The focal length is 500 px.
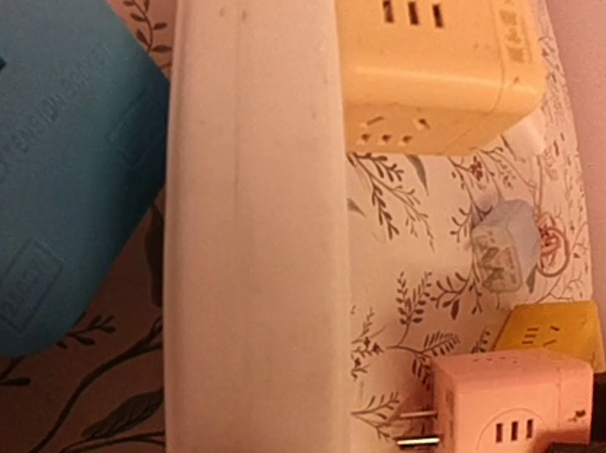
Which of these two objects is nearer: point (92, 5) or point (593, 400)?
point (92, 5)

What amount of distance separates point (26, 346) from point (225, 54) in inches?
2.35

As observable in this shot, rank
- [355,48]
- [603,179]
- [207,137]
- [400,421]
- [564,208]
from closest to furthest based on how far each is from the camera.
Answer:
[207,137] → [355,48] → [400,421] → [564,208] → [603,179]

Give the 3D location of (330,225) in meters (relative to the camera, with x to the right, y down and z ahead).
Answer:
(0.004, 0.000, 0.078)

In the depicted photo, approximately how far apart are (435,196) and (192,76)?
7.61 inches

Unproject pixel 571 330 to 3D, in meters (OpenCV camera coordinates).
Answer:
(0.156, 0.058, 0.253)

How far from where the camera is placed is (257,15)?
0.082 m

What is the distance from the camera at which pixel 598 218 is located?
1.742 feet

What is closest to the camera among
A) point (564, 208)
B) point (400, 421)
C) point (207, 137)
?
point (207, 137)

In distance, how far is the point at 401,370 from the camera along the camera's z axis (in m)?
0.212

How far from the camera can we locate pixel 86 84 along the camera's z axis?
8.3 cm

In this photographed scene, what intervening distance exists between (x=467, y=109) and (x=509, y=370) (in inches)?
4.43

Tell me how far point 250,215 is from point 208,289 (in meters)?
0.013

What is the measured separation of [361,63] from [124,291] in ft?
0.280

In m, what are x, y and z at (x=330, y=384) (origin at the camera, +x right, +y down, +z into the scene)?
(0.004, 0.024, 0.073)

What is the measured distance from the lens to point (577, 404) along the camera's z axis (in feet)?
0.539

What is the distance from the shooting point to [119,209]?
0.089 meters

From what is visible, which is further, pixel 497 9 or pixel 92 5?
pixel 497 9

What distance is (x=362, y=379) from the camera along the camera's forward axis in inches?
7.60

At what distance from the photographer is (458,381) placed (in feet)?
0.571

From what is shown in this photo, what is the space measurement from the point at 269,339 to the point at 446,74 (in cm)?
7.4

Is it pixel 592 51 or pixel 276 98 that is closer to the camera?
pixel 276 98

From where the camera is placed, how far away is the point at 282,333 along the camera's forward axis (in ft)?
0.242
